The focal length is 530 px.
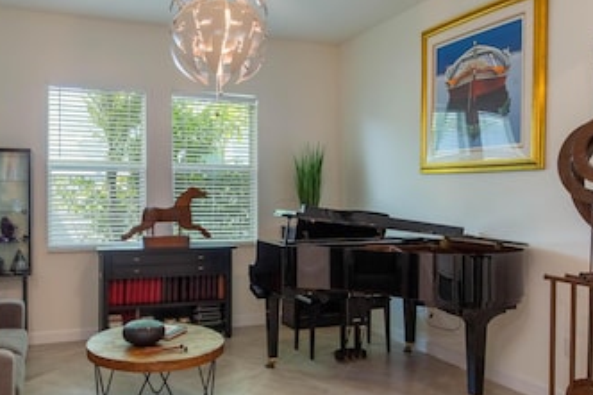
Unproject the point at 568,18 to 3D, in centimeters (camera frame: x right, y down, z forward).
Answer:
(170, -113, 362)

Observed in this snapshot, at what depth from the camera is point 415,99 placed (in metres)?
4.87

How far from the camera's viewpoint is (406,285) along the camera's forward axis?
3604 mm

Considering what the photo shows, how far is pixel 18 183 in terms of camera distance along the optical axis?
172 inches

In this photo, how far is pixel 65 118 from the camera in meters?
4.71

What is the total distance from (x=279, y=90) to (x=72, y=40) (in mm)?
2142

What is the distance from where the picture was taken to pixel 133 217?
5028 millimetres

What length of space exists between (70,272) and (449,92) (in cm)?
367

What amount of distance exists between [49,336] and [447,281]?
3462 millimetres

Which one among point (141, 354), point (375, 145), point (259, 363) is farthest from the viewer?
point (375, 145)

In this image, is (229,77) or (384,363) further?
(384,363)

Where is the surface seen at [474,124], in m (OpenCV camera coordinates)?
(1.32, -0.55, 4.25)

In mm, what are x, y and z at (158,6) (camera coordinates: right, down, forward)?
(-1223, -1663, 4507)

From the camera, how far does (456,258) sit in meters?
3.41

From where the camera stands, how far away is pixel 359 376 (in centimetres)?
403

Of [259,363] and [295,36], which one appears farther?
[295,36]

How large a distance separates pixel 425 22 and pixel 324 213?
6.41 ft

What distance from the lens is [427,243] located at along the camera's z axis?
13.6 feet

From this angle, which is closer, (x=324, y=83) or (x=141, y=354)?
(x=141, y=354)

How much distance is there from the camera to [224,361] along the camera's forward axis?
418 centimetres

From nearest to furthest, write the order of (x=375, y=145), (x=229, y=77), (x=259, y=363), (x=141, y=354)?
1. (x=141, y=354)
2. (x=229, y=77)
3. (x=259, y=363)
4. (x=375, y=145)

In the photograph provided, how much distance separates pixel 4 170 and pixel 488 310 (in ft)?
12.9

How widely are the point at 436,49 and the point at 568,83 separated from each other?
124 centimetres
